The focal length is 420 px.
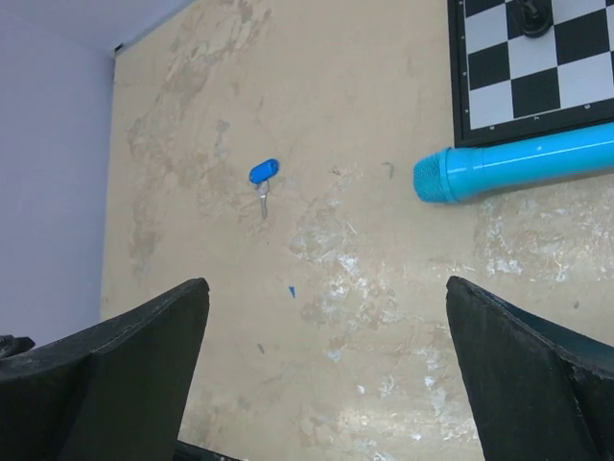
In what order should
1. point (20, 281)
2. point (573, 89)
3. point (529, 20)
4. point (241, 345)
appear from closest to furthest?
1. point (573, 89)
2. point (529, 20)
3. point (241, 345)
4. point (20, 281)

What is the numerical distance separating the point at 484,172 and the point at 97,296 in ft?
2.635

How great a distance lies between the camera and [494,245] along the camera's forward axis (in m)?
0.358

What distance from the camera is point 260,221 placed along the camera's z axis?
0.552 m

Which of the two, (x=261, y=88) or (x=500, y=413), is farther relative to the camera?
(x=261, y=88)

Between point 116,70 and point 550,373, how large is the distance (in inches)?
38.67

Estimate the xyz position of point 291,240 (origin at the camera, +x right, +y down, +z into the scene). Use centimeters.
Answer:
(-1.9, 1.2, 51.3)

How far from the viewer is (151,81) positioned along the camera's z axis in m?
0.781

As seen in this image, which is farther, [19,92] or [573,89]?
[19,92]

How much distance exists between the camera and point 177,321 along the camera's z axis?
12.1 cm

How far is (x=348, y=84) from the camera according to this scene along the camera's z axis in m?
0.482

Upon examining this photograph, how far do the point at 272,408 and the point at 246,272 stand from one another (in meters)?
0.174

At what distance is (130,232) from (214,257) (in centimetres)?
24.7

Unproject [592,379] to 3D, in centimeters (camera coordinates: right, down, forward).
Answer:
(4.5, 2.4, 6.3)

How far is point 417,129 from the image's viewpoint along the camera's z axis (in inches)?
16.51

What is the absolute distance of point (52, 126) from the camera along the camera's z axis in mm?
834

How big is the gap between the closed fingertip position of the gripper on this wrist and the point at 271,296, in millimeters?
383

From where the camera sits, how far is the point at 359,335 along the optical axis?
0.437m

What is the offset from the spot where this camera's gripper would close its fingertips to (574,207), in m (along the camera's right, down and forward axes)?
(0.209, -0.046, 0.174)

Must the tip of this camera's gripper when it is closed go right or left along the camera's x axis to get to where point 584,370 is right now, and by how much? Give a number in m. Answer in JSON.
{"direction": "right", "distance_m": 0.040}

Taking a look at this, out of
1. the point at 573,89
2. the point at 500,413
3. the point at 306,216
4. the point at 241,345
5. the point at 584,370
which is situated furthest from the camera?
the point at 241,345

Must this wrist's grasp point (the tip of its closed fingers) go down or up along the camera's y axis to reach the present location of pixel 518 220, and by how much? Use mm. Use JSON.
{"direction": "up", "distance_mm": 37}

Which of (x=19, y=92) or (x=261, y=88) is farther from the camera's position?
(x=19, y=92)

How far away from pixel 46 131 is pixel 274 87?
0.530m

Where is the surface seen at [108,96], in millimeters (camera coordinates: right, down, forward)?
(-430, -291, 926)

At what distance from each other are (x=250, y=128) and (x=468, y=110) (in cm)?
31.3

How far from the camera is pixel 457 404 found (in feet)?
1.193
